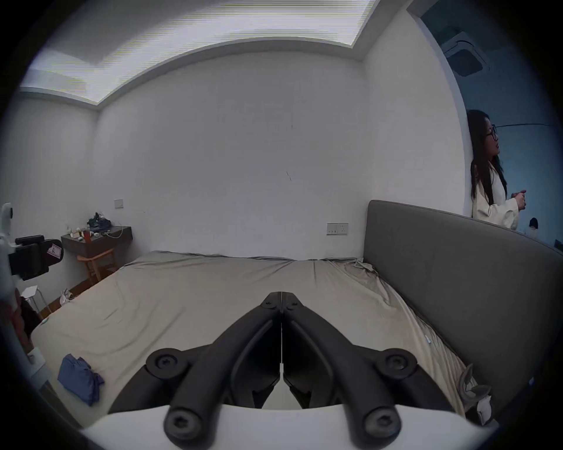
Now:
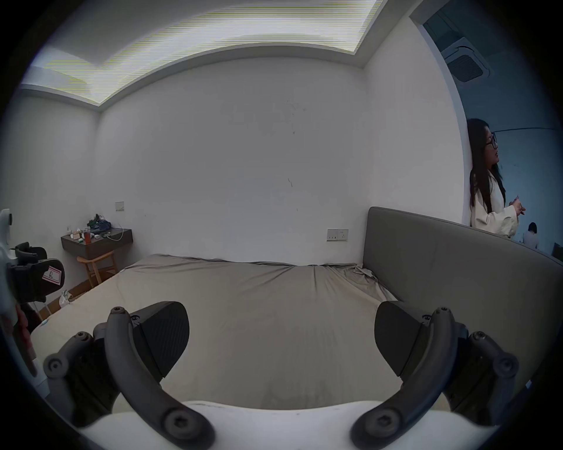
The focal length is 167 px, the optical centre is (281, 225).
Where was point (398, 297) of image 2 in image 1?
[399, 291]
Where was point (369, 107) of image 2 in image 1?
[368, 100]
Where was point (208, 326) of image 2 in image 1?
[206, 321]
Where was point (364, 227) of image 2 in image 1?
[365, 221]
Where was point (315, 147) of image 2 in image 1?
[313, 140]
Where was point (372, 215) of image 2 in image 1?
[372, 209]
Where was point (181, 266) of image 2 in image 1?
[181, 262]
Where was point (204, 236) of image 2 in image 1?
[203, 232]
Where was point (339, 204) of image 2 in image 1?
[338, 198]
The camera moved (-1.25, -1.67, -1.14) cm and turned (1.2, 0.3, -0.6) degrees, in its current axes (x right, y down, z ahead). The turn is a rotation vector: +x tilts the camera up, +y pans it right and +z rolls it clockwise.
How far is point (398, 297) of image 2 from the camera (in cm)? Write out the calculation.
Match in image 1: (399, 291)
Lens distortion: too large to triangulate
Depth ~ 75.2 cm
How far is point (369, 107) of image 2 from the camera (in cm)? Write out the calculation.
Match in image 1: (368, 100)
Lens distortion: too large to triangulate
Depth ~ 107.7 cm
